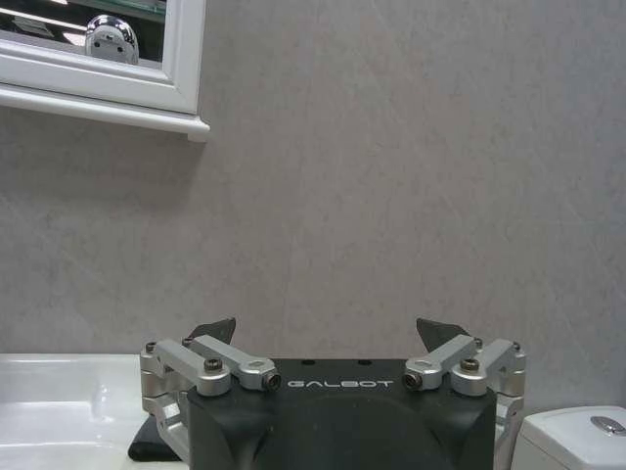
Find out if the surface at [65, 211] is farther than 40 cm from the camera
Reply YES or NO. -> YES.
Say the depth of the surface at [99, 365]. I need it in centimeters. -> 58.9 cm.
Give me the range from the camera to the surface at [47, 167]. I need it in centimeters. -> 55.7 cm.
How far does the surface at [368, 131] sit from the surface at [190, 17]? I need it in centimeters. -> 34.1 cm.
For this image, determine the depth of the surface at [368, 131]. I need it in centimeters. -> 68.4 cm.
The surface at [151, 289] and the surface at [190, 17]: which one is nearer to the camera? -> The surface at [190, 17].
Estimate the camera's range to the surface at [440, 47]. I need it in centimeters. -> 69.8 cm.
